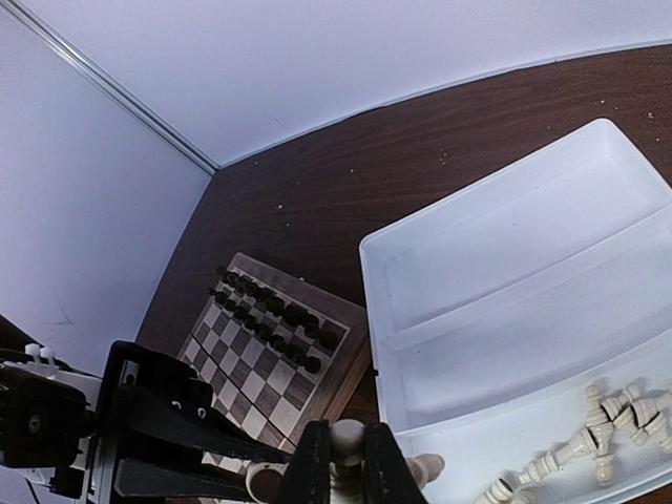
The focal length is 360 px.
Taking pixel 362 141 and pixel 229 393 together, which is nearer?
pixel 229 393

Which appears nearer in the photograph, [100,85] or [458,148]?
[458,148]

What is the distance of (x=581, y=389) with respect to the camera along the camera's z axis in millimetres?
195

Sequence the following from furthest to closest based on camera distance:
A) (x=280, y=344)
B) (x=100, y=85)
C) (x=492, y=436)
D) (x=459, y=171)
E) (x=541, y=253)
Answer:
(x=100, y=85) → (x=459, y=171) → (x=280, y=344) → (x=541, y=253) → (x=492, y=436)

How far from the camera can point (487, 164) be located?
35.3 centimetres

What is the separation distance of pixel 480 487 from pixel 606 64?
0.46m

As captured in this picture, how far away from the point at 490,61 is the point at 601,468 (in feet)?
1.62

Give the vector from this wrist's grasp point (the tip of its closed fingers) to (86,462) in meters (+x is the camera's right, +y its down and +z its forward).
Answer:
(-0.132, 0.054, 0.035)

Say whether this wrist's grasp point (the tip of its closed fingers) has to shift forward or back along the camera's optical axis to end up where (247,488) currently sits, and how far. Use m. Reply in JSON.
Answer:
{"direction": "forward", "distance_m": 0.030}

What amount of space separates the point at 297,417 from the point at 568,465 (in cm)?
23.1

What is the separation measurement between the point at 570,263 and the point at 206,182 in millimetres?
881

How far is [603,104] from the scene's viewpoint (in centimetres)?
29.1

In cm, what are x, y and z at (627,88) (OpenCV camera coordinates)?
(31.6, -17.7, 27.7)

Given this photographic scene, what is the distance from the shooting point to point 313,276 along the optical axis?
0.43m

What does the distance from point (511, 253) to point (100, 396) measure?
1.035 feet

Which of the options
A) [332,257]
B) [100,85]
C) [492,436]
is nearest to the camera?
[492,436]

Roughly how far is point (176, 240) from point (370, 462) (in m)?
0.87

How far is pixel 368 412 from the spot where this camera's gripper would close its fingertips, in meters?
0.22

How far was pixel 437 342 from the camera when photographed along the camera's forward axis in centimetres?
28.7

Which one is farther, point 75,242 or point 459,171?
point 75,242

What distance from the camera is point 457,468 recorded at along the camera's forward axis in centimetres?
21.9

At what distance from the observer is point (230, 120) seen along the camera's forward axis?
28.28 inches

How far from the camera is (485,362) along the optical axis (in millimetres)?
252

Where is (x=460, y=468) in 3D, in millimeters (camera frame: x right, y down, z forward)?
(88, 161, 218)

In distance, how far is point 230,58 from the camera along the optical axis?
0.56 m

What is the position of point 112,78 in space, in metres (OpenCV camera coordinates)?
(-0.553, -0.415, 0.672)

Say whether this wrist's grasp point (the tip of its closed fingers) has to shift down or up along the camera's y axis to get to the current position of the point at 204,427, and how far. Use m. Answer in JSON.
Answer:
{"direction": "down", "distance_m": 0.026}
